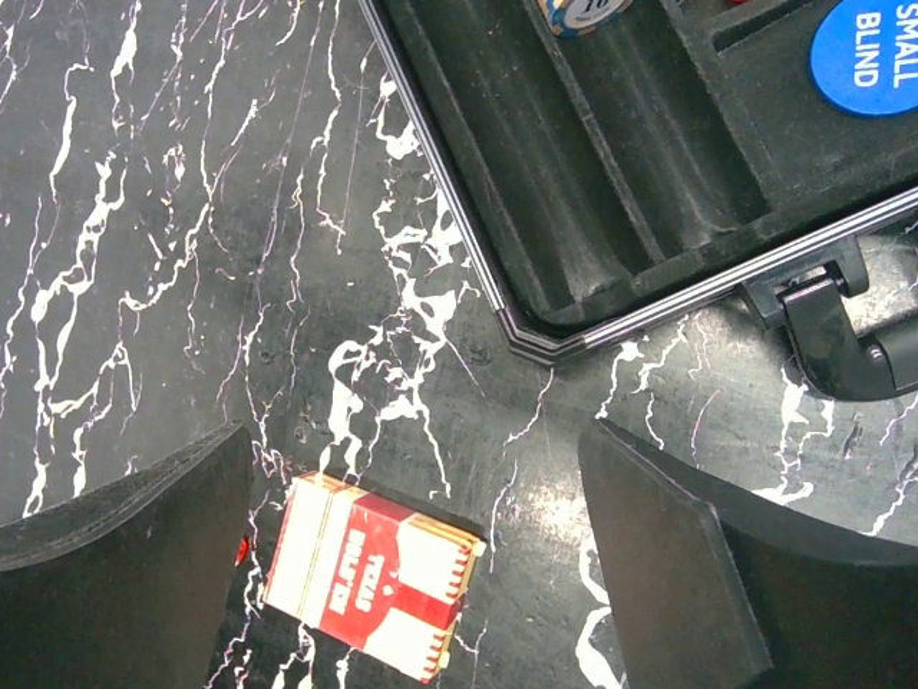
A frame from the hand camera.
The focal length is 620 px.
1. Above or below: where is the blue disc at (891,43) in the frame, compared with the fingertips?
Above
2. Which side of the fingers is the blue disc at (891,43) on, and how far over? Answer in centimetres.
17.3 centimetres to the right
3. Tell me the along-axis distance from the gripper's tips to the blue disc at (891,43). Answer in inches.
Approx. 5.7 inches
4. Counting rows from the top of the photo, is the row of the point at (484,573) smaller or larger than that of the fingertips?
Larger
